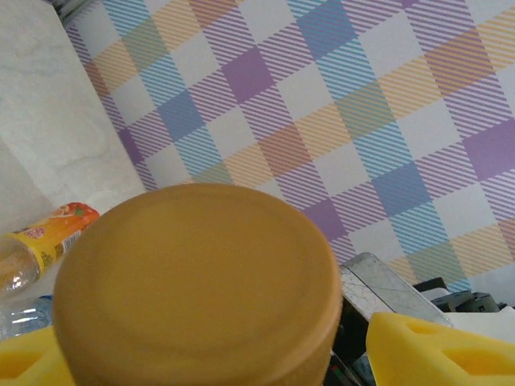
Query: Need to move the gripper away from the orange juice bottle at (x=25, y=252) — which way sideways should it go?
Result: right
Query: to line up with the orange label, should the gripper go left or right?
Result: left
